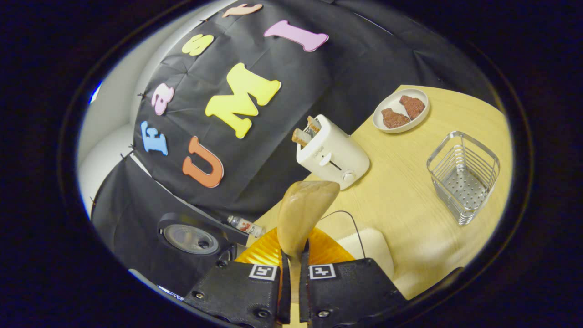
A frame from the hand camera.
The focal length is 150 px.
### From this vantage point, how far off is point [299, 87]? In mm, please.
approx. 539 millimetres

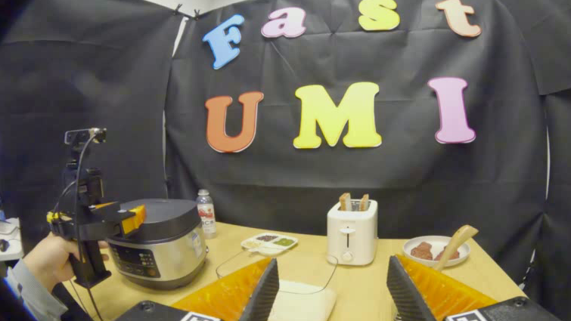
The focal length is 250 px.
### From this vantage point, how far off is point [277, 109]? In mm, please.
approx. 989 millimetres

